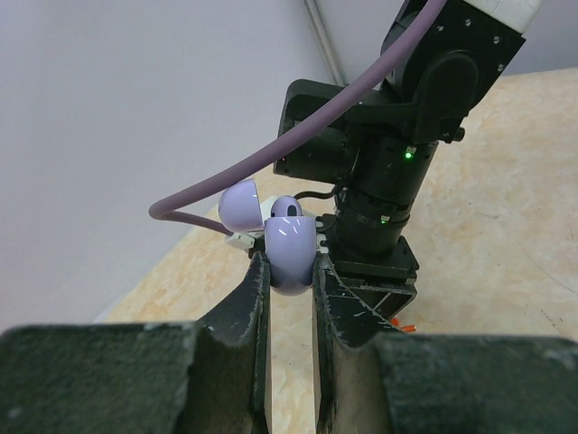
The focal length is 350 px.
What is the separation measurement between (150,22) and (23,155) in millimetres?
299

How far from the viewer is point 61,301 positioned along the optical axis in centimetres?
57.6

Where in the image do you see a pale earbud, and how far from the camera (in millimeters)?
(287,207), 137 millimeters

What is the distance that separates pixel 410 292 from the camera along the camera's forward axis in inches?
12.32

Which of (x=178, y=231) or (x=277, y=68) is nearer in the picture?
(x=178, y=231)

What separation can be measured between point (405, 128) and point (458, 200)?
28.0 centimetres

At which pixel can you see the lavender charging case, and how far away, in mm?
(290, 249), 131 mm

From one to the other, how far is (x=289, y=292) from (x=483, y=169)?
450 mm

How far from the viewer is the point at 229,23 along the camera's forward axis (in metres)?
0.709

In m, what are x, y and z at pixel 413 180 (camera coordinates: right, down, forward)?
(0.089, -0.028, 0.262)

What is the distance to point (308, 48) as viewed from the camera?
2.859ft

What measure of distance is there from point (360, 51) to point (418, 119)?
2.402 feet

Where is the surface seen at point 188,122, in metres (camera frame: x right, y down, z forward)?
(-0.204, -0.184, 0.682)

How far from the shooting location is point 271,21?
77.9 cm

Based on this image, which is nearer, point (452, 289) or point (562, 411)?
point (562, 411)

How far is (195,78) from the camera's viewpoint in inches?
26.59

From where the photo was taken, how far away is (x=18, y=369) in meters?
0.032

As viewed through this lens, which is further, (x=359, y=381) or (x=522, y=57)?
(x=522, y=57)

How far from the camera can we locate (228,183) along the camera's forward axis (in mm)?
151
